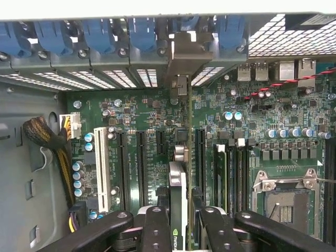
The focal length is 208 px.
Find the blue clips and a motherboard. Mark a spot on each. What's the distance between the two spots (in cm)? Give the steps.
Blue clips: at (142, 34), depth ≈ 9.3 cm
Motherboard: at (142, 110), depth ≈ 21.6 cm
Difference in the image plane ≈ 2.8 cm
Depth difference = 21.6 - 9.3 = 12.3 cm
Straight-line distance = √(difference in the image plane² + depth difference²) = √(2.8² + 12.3²) = 12.6 cm
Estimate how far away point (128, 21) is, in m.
0.090
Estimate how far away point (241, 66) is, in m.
0.200
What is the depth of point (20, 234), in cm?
14.9
